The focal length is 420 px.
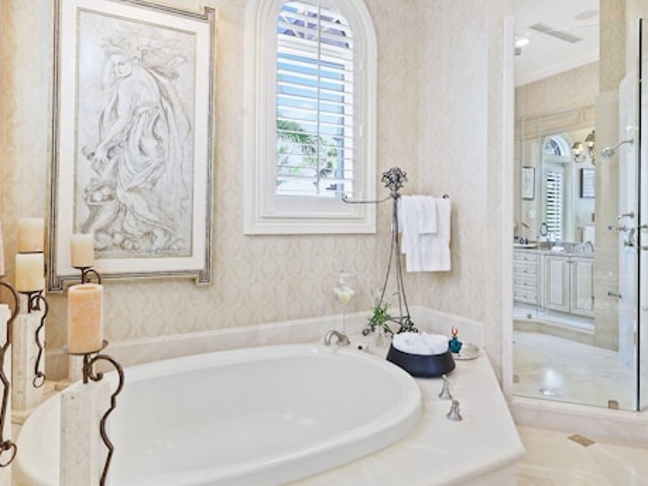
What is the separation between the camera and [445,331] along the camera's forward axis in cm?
277

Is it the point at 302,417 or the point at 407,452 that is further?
the point at 302,417

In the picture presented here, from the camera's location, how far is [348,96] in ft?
8.57

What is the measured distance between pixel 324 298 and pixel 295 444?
841 millimetres

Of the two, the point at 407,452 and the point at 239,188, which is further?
the point at 239,188

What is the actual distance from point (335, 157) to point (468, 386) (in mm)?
1434

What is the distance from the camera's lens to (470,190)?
2.61 m

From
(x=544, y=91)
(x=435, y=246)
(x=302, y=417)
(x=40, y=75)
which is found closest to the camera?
(x=40, y=75)

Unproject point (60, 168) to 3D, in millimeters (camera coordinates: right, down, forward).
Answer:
(-1180, -331, 1801)

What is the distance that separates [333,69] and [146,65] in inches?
43.2

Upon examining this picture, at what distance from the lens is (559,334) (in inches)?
126

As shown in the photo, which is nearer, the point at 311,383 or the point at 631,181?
the point at 311,383

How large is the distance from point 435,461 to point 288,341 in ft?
4.03

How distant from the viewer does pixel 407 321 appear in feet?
8.83

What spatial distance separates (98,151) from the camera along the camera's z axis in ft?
6.16

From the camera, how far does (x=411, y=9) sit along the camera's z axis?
2890mm

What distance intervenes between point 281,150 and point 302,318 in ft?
3.24

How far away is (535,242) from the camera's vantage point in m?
3.04

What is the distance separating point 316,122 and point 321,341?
4.23 feet

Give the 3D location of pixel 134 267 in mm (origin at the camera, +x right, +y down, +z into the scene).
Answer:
(-913, 118, 1980)

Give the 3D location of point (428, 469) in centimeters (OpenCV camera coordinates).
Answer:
(30, 66, 128)

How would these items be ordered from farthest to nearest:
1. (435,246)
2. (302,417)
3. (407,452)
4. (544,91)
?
(544,91) → (435,246) → (302,417) → (407,452)

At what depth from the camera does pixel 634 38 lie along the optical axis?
2812mm
